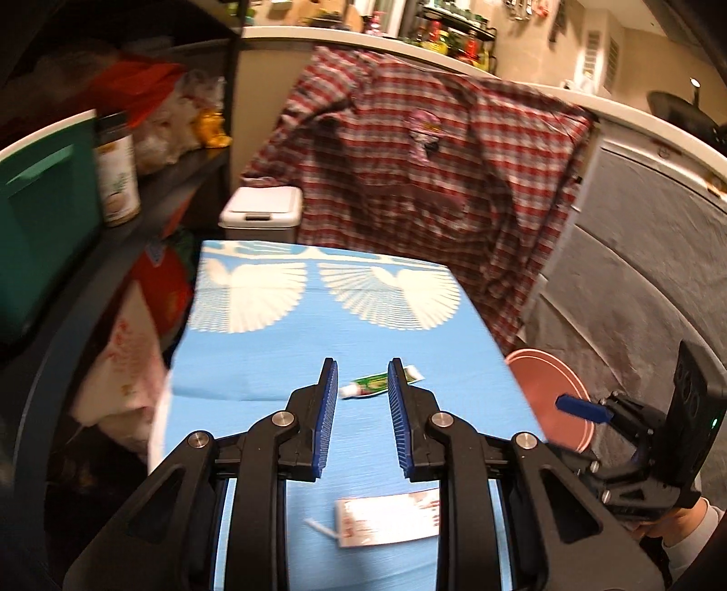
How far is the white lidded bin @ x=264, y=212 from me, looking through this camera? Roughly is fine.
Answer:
603 millimeters.
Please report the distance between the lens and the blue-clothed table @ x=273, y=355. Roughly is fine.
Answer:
339 millimeters.
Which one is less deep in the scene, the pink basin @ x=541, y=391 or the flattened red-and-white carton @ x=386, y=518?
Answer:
The flattened red-and-white carton.
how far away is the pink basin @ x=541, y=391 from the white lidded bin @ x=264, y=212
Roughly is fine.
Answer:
764 millimeters.
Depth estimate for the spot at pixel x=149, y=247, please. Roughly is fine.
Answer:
410 millimeters.
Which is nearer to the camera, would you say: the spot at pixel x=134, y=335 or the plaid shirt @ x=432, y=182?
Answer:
The spot at pixel x=134, y=335.
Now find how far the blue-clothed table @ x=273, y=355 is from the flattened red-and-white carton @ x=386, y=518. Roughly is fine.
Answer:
237 millimeters.
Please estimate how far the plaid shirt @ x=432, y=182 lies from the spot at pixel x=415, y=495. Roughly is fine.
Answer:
690 millimeters.
